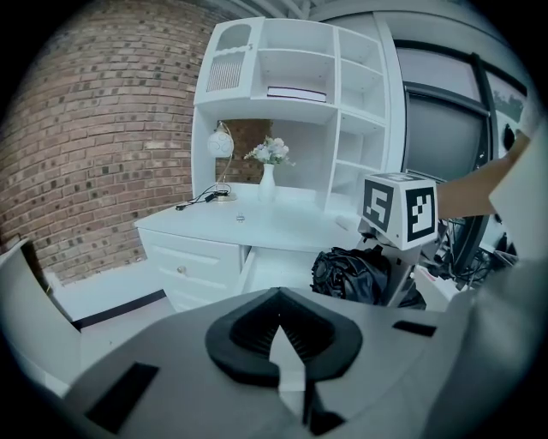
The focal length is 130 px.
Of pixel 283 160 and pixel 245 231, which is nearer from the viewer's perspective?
pixel 245 231

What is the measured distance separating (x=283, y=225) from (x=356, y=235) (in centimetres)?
24.3

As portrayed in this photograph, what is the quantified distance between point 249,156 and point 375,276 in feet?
2.473

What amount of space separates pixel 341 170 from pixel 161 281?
1.194 meters

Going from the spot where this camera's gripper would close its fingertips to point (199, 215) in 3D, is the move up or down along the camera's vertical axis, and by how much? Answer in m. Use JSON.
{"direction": "up", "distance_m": 0.076}

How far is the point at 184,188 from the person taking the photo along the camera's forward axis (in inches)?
30.13

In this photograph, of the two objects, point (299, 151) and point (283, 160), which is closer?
point (283, 160)

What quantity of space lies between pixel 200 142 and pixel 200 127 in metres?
0.084

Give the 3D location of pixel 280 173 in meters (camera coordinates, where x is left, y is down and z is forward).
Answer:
(-0.039, -0.471, 1.210)

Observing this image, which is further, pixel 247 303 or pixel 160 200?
pixel 160 200

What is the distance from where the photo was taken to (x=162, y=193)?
0.664m

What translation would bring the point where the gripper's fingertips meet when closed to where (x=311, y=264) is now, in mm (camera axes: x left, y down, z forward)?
(-96, 73, 257)

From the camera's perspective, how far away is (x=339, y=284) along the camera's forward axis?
0.137 m

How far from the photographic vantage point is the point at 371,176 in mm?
125

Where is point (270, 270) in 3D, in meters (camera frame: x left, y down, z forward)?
(0.019, 0.151, 0.387)

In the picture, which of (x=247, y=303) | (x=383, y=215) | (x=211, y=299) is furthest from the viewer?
(x=211, y=299)

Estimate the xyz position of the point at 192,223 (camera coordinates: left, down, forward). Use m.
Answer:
(0.259, 0.004, 0.357)

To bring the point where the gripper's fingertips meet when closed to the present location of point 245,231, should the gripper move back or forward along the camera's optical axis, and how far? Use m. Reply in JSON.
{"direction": "forward", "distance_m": 0.236}

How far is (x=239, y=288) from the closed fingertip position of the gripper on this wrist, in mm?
159

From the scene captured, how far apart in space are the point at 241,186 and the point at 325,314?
840 millimetres

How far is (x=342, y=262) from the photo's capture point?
5.93 inches

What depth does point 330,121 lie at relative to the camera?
0.553 m

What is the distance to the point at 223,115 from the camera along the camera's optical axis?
1.998ft

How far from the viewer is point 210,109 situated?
518 mm

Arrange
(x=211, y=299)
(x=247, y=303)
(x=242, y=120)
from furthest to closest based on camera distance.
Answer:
(x=242, y=120) > (x=211, y=299) > (x=247, y=303)

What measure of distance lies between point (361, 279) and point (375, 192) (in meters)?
0.104

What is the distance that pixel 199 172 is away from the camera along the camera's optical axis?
0.625 m
